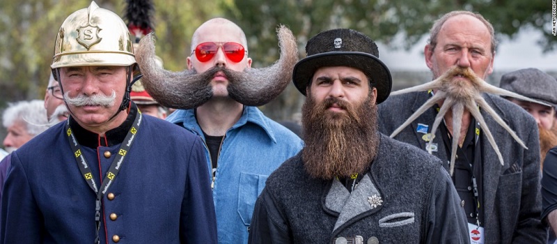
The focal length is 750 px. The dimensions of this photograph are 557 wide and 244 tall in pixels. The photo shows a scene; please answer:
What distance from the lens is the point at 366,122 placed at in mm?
3893

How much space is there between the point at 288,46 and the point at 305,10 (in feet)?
36.7

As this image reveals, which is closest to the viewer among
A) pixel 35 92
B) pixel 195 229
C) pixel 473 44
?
pixel 195 229

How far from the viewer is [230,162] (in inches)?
180

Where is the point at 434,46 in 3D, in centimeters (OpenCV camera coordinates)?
(105, -51, 506)

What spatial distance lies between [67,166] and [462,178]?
96.4 inches

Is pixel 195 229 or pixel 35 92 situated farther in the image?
pixel 35 92

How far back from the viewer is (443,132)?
4898 mm

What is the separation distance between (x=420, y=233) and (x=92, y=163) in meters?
1.62

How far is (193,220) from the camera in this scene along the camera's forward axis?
3.78 meters

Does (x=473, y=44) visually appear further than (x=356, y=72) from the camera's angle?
Yes

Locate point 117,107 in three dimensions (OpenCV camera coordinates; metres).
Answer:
(-0.80, -0.07, 3.74)

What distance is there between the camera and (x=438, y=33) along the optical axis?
506 cm

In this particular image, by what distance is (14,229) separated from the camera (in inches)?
142

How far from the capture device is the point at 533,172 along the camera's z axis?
4902 mm

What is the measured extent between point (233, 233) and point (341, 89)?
1.17 m

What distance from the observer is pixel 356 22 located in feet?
53.1

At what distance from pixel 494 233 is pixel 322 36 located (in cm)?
181

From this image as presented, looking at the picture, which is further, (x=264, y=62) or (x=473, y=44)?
(x=264, y=62)

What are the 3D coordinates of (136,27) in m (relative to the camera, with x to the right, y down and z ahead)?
(-1.19, -0.79, 6.34)

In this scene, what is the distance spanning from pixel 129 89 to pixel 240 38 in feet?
4.15

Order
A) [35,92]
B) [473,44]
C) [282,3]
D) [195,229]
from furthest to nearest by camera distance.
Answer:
[35,92] → [282,3] → [473,44] → [195,229]

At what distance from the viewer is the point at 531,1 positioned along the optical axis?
14.5 m
